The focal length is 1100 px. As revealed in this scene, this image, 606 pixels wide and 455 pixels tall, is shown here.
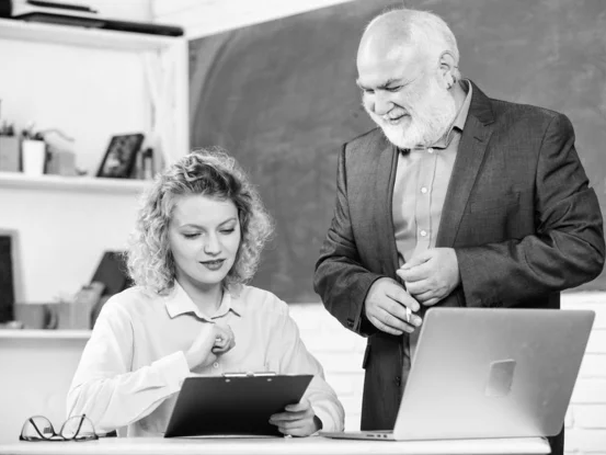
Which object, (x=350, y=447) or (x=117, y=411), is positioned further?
(x=117, y=411)

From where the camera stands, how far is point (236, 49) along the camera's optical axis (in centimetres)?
435

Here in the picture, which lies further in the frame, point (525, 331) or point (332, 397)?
point (332, 397)

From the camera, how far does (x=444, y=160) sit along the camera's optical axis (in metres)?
2.47

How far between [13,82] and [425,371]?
3112 millimetres

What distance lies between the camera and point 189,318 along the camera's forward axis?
2.41m

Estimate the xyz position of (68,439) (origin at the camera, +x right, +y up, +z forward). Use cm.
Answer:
(-40, -36, 189)

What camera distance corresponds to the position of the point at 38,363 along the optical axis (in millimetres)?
4338

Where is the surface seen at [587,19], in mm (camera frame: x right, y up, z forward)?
(853, 623, 3301)

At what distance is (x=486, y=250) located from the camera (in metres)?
2.27

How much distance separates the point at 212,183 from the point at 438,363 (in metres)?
0.91

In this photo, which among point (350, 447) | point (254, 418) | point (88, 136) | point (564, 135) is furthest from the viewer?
point (88, 136)

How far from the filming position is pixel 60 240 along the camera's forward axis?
4.41 meters

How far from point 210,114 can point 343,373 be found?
4.02ft

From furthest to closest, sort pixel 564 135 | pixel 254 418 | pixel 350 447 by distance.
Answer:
1. pixel 564 135
2. pixel 254 418
3. pixel 350 447

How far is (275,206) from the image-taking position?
4175mm

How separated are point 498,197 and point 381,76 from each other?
0.36m

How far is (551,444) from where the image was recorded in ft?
7.39

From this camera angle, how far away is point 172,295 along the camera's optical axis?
2.42 metres

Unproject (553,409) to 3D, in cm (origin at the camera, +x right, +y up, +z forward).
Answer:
(43, -31, 188)

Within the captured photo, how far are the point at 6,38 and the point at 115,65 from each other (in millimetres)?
468

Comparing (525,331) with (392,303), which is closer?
(525,331)

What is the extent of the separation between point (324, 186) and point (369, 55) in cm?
165
